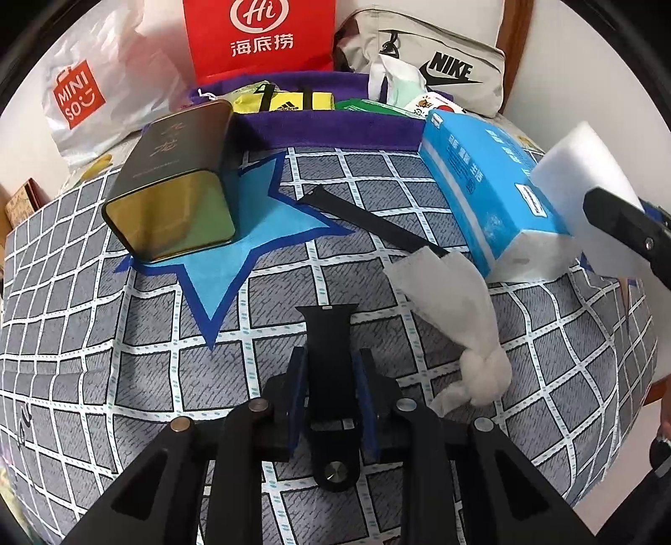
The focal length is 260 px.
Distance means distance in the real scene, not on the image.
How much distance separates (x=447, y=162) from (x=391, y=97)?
0.534ft

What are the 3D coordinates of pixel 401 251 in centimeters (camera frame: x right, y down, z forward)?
(4.5, -2.6, 15.9)

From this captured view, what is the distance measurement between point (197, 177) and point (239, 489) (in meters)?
0.132

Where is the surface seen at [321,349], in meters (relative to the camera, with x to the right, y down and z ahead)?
(-0.004, 0.028, 0.120)

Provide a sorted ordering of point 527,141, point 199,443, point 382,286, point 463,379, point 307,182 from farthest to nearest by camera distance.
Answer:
1. point 527,141
2. point 307,182
3. point 382,286
4. point 463,379
5. point 199,443

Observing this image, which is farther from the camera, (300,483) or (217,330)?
(217,330)

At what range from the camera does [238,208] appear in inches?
6.74

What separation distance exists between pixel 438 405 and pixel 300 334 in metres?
0.079

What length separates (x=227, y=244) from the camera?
0.157 meters

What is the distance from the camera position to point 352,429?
0.347 ft

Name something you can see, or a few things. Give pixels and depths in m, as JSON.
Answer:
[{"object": "black watch strap", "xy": [329, 336], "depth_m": 0.124}, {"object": "blue tissue pack", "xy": [482, 185], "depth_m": 0.134}, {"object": "knotted white tissue", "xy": [457, 319], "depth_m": 0.118}, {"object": "grey checked blanket", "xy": [126, 377], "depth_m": 0.104}, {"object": "dark tin box", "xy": [172, 185], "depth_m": 0.107}]

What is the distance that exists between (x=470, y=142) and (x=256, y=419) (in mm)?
210

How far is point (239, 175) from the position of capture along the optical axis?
0.191 metres

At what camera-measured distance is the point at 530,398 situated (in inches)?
4.44

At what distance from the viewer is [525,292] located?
5.77 inches

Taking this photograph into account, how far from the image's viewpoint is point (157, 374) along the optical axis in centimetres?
11.1

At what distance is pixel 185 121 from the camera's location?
136 millimetres

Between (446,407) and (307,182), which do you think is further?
(307,182)
